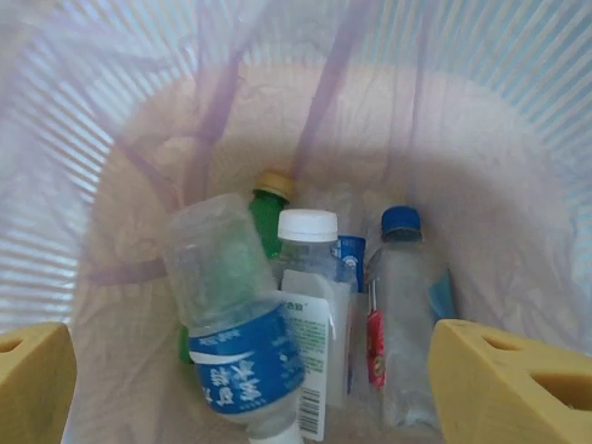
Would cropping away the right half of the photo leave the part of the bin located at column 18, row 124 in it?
Yes.
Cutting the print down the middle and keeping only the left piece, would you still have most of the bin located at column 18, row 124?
Yes.
